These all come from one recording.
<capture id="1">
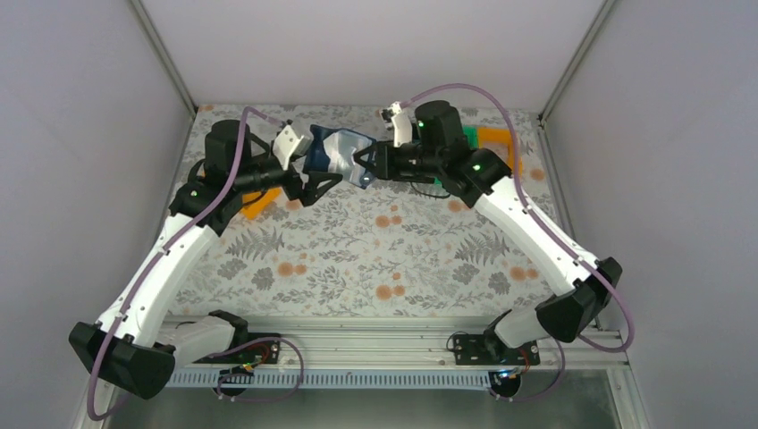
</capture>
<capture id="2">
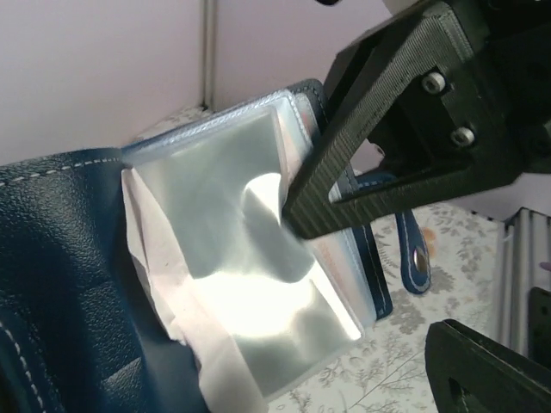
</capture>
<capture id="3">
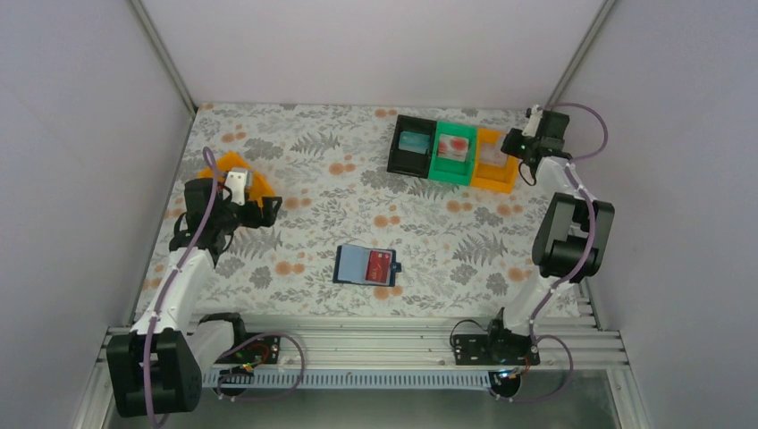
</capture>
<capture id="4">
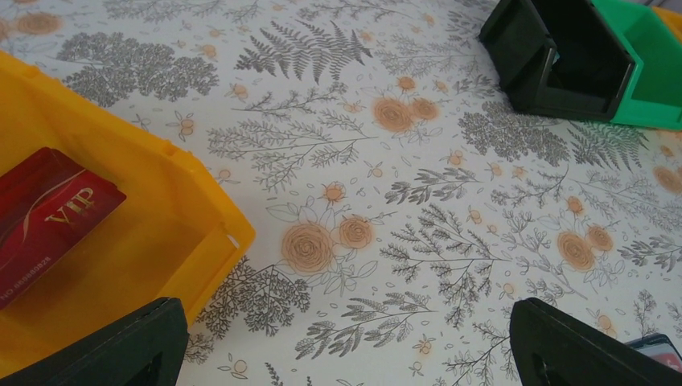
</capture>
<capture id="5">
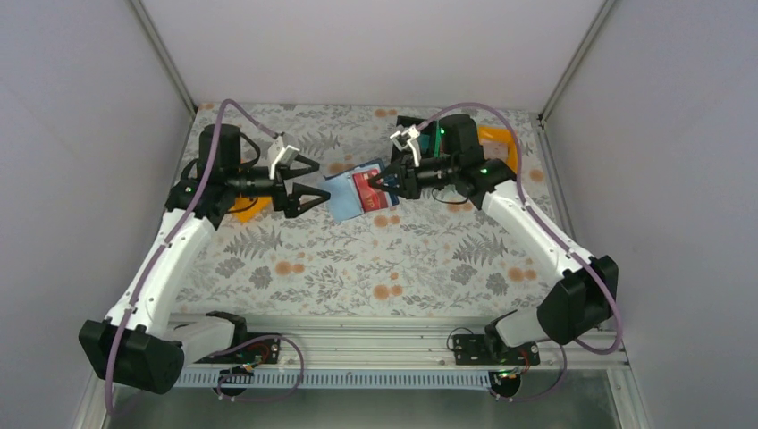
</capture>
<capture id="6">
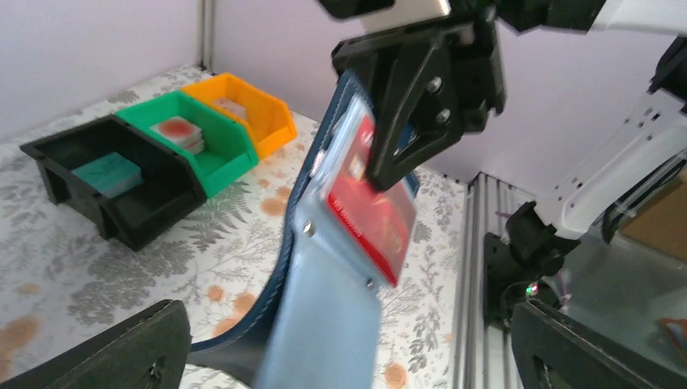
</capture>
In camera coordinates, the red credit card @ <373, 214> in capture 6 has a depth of 181 mm.
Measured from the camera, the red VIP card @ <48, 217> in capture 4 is 210 mm away.
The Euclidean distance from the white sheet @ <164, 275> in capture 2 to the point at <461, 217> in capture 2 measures 709 mm.
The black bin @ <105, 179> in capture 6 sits 486 mm from the camera.
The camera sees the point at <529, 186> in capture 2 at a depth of 723 mm.
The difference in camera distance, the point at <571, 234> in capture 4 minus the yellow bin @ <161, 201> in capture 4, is 102 mm.
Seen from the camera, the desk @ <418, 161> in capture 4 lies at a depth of 336 mm.
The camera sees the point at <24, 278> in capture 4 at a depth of 192 mm.
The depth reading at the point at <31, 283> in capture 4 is 193 mm.
